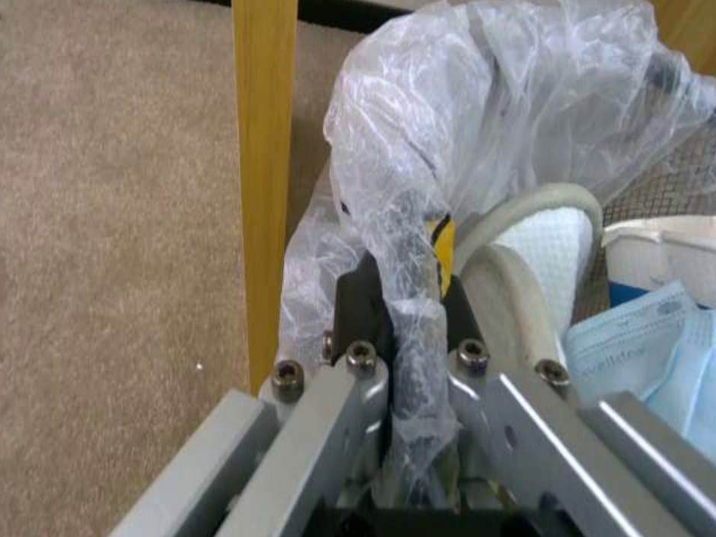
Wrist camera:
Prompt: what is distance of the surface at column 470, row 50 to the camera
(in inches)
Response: 5.6 in, roughly.

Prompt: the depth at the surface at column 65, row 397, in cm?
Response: Maybe 32.2 cm.

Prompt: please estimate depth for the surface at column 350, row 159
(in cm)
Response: About 13.2 cm from the camera.

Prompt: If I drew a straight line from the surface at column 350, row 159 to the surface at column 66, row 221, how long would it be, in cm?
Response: ~41.5 cm

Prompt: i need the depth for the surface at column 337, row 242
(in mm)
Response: 142 mm, roughly.

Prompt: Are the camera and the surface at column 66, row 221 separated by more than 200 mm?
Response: Yes.

